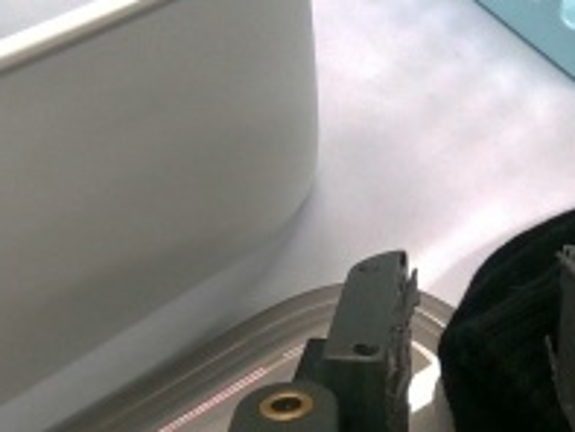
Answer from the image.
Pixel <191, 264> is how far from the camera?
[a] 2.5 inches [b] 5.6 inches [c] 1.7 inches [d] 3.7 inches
b
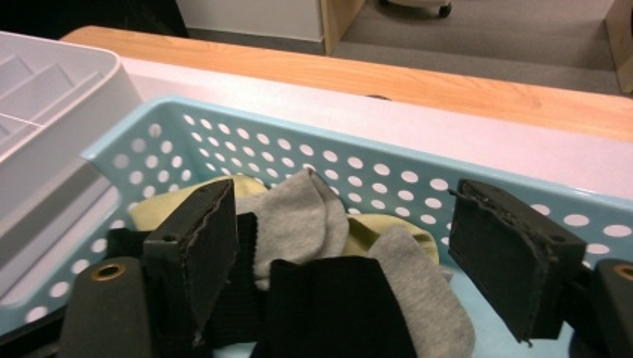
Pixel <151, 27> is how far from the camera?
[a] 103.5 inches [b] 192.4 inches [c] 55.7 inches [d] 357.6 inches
c
